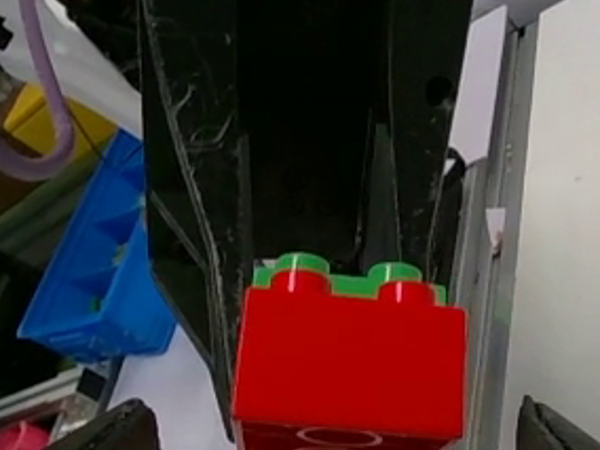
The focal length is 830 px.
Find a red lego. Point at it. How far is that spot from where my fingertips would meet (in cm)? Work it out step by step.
Where the fingertips would meet: pixel (337, 415), depth ≈ 14.9 cm
Red lego: pixel (351, 364), depth ≈ 11.4 cm
Forward = object depth − fingertip depth = 11.4 − 14.9 = -3.5 cm
Right of the fingertips ≈ 0.3 cm
Down from the fingertips ≈ -1.1 cm
Total distance = √(forward² + right² + down²) = √((-3.5)² + 0.3² + (-1.1)²) = 3.7 cm
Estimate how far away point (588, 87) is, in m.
0.63
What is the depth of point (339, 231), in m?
0.25
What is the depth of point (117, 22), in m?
0.34
